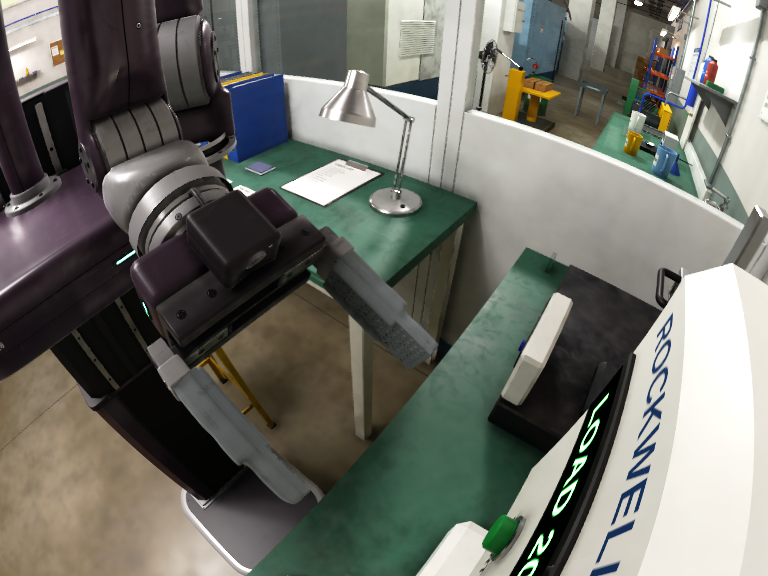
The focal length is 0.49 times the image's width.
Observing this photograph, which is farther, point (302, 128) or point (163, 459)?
point (302, 128)

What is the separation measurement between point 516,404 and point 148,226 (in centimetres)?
57.9

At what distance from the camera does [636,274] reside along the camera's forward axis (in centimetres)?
97.8

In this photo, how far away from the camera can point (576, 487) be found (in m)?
0.11

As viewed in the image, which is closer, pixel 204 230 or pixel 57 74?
pixel 204 230

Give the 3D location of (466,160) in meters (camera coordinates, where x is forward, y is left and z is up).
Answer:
(1.157, -0.269, 0.416)

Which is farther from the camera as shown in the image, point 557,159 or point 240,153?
point 240,153

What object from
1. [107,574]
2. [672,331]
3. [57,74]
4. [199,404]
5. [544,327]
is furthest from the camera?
[57,74]

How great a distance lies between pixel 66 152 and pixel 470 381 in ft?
2.58

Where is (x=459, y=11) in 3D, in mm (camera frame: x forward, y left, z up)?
(869, -219, 801)

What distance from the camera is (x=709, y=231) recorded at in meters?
0.76

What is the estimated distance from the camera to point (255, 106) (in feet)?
4.39

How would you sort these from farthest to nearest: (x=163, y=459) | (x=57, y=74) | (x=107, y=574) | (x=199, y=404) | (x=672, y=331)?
(x=57, y=74) > (x=107, y=574) > (x=163, y=459) > (x=199, y=404) > (x=672, y=331)

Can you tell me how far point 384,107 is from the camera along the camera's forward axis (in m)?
1.23

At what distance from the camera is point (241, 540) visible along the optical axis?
925 mm

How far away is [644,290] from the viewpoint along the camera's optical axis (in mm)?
983

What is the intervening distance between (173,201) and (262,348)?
68.40 inches

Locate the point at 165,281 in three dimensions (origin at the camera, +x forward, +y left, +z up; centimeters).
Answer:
(15.2, 10.0, 0.3)

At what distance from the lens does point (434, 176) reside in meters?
1.27

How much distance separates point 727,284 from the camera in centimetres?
9.2

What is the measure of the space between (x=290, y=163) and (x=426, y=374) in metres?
1.11

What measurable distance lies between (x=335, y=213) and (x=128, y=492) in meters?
1.44

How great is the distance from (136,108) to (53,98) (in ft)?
1.09
